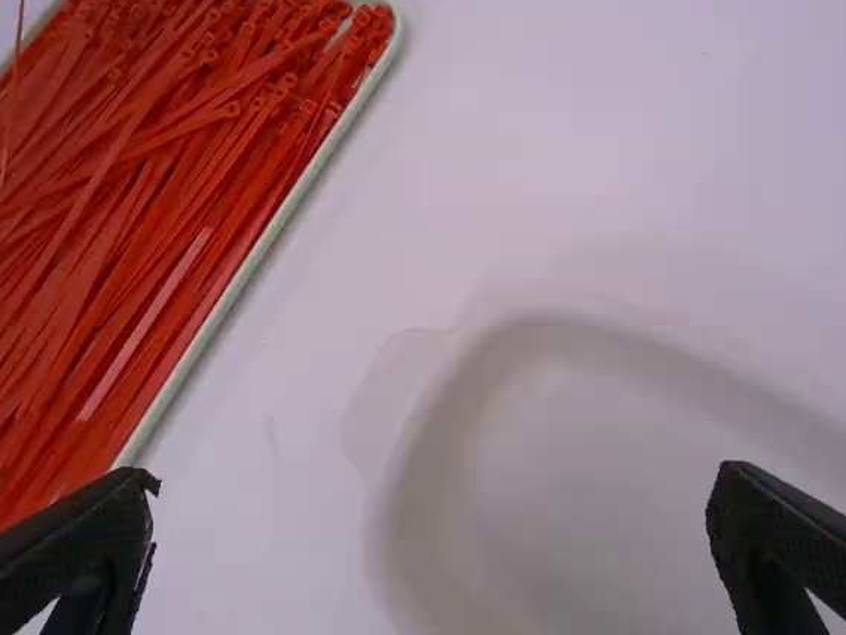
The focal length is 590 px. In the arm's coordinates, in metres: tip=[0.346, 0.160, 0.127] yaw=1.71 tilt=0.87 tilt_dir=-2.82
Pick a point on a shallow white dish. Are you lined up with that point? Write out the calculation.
Shallow white dish: at (397, 381)
Where the gripper would land, going straight down: (516, 515)
Gap right in the picture: about -0.041 m
Gap up in the picture: about 0.050 m
Picture right, in the arm's axes = (cos(yaw), sin(yaw)) = (cos(1.71), sin(1.71)) = (-0.139, 0.990)
Picture up, in the arm's axes = (-sin(yaw), cos(yaw)) = (-0.990, -0.139)
Move = gap right * picture right + gap up * picture up = -0.041 * (-0.139, 0.990) + 0.050 * (-0.990, -0.139) = (-0.044, -0.048) m
Target = tip + move = (0.346, 0.160) + (-0.044, -0.048) = (0.302, 0.112) m
Distance to move = sqrt((-0.044)^2 + (-0.048)^2) = 0.065 m
Lined up (within 0.02 m)? 0.065 >= 0.02, so no
